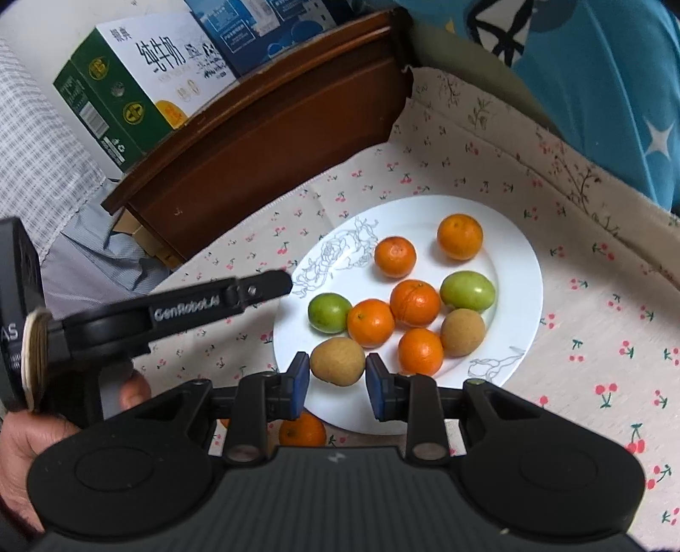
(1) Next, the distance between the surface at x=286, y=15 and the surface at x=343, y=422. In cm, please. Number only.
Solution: 58.9
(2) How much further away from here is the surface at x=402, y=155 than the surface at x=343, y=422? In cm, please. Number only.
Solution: 17.0
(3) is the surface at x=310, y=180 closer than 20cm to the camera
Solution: nope
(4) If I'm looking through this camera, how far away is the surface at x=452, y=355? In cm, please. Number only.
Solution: 17.8
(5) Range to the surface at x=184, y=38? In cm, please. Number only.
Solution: 37.0
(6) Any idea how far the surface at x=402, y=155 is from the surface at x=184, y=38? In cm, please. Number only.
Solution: 43.3
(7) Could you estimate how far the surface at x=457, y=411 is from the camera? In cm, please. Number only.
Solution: 8.7
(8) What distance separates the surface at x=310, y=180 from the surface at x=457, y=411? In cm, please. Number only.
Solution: 36.2
